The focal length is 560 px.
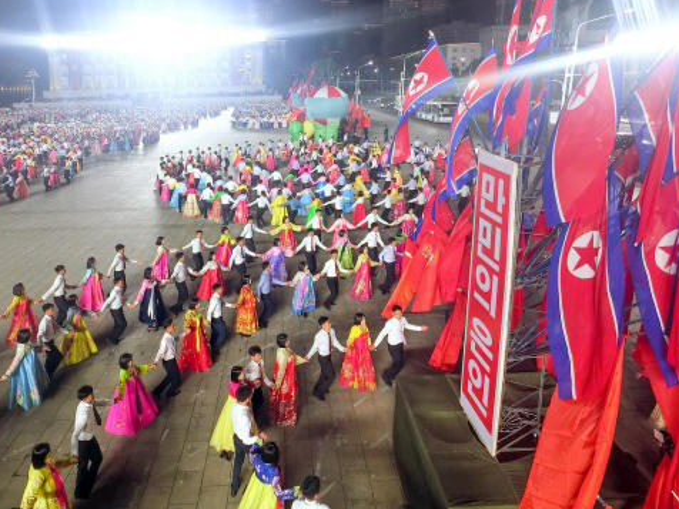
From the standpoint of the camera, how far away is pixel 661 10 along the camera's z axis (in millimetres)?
18359

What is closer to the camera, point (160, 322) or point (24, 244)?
point (160, 322)

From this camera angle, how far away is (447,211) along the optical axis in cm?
802

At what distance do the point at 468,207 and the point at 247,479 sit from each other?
3.93 meters

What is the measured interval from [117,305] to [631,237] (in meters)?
7.24

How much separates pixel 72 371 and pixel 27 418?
4.07ft

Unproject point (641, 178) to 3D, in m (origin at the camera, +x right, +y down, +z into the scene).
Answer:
(2.40, -0.60, 4.74)

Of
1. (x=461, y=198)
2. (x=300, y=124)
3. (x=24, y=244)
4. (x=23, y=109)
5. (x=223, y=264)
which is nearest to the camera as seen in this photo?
(x=223, y=264)

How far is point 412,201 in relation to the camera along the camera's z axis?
51.6ft

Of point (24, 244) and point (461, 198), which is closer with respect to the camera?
point (24, 244)

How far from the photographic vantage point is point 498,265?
4.39m

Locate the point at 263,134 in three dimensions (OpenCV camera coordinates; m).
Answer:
(-5.79, -9.02, 42.27)

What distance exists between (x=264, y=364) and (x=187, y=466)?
2.49 m

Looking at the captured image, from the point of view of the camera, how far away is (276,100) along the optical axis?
75695 mm

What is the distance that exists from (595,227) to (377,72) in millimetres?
69792

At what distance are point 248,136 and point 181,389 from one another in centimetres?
3594

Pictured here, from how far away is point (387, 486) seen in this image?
5.75m

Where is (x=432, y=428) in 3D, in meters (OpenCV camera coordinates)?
(0.85, 1.60, 5.22)

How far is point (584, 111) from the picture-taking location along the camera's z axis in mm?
3859

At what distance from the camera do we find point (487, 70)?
6678 mm

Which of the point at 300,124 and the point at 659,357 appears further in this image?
the point at 300,124

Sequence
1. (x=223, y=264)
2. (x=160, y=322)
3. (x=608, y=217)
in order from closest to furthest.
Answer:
(x=608, y=217)
(x=160, y=322)
(x=223, y=264)

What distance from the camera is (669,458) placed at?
4102 mm
